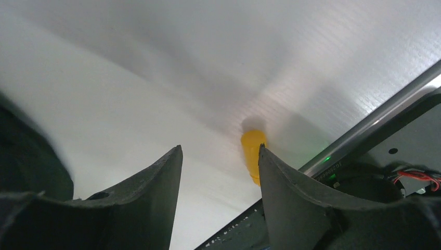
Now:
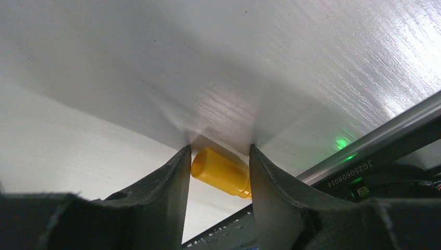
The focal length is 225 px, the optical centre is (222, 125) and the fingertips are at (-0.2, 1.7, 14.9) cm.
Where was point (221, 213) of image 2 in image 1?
[232, 210]
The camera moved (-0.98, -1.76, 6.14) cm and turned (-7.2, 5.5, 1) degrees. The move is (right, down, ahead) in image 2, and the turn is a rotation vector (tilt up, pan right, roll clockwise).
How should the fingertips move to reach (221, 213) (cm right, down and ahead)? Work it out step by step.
Same point in image 1: (232, 210)
Lens distortion: small
Corrected for the turn = (232, 210) rotated by (7.2, -5.5, -1) degrees = (212, 179)
Disparity in y = 179 - 213 = -34 px
Pixels from centre = 179 - 125 = 54 px
Depth = (focal length * move down - pixels from centre * move ahead) / disparity = (225 * (-1.76) - 54 * 6.14) / (-34) = (-396 - 331.56) / (-34) = -727.56 / (-34) = 21.4 cm
Right of the camera = (x - centre x) * depth / focal length = (221 - 222) * 21.4 / 225 = -0.1 cm
Down from the camera = (y - centre y) * depth / focal length = (213 - 125) * 21.4 / 225 = 8.4 cm
From the fingertips = (right, down, depth) - fingertips = (-0.1, 8.4, 21.4) - (-0.2, 1.7, 14.9) = (0.1, 6.7, 6.5) cm
Would closing now pinch that exact spot? no
